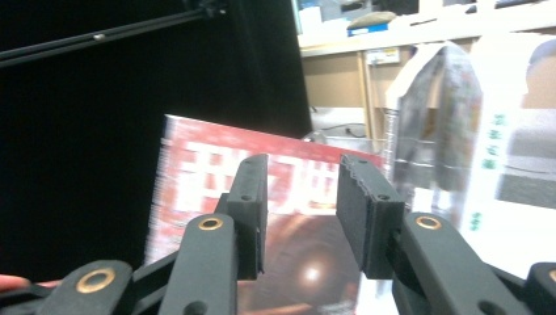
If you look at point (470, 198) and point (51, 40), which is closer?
point (470, 198)

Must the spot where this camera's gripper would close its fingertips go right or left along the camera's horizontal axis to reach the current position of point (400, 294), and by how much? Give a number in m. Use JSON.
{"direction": "right", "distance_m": 0.022}

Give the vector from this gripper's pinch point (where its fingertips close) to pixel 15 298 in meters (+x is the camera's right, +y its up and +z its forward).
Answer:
(-0.159, -0.074, 0.050)

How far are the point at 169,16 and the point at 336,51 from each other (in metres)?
0.93

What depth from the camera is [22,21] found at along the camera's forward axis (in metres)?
0.88

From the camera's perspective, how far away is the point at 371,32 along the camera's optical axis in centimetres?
162.6

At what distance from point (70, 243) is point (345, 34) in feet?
5.66

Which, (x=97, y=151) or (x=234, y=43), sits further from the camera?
(x=234, y=43)

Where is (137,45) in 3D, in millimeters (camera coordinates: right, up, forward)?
(-563, 451, 1135)

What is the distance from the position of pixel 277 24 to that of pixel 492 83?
4.459 feet

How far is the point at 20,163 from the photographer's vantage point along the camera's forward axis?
0.92 m

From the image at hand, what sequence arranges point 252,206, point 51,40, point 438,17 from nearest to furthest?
point 252,206 → point 51,40 → point 438,17

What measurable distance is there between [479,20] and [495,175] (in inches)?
56.84

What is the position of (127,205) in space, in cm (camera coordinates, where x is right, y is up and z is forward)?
(-64.4, -20.3, 122.2)

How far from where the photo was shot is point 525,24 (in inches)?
44.74

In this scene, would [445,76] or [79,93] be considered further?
[79,93]

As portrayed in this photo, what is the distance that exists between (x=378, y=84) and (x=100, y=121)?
4.637 feet

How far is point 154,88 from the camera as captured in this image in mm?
1220

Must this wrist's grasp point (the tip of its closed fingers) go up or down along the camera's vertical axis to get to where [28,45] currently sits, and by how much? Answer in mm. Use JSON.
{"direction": "up", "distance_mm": 362}

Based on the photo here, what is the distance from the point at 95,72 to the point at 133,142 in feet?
0.98

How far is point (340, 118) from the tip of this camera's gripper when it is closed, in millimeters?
2525

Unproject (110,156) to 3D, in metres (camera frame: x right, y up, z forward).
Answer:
(-0.666, 0.005, 1.134)

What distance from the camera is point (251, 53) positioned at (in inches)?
59.09

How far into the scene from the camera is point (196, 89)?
1.38 metres

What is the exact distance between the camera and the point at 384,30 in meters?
1.58

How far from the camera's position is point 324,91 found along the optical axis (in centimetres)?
189.0

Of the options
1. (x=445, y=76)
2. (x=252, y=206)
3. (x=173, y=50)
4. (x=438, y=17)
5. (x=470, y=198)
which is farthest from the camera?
(x=438, y=17)
